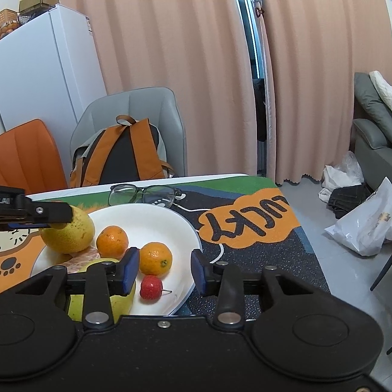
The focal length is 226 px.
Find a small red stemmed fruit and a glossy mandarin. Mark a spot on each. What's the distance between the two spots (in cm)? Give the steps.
Small red stemmed fruit: pixel (151, 287), depth ≈ 21.0 cm
Glossy mandarin: pixel (156, 259), depth ≈ 22.7 cm
Gap across the image ≈ 2.6 cm
Depth gap = 22.7 - 21.0 = 1.7 cm
Total distance = √(gap across the image² + depth gap²) = √(2.6² + 1.7²) = 3.1 cm
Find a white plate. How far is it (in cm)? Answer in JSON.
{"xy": [181, 229], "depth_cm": 26.1}
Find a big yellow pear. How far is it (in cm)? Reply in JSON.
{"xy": [68, 233], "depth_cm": 24.0}
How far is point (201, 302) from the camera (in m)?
0.215
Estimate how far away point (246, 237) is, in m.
0.278
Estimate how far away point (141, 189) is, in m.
0.397
